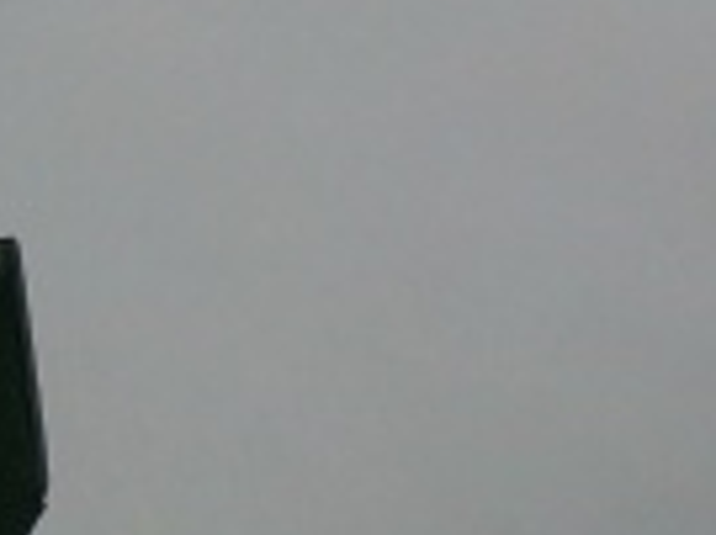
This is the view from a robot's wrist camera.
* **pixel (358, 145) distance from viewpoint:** 0.33 m
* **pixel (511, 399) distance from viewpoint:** 0.26 m
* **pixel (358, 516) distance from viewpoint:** 0.24 m
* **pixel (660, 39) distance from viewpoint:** 0.35 m
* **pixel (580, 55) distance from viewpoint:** 0.35 m
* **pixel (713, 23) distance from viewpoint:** 0.35 m
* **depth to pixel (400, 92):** 0.35 m
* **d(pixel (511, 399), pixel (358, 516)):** 0.04 m
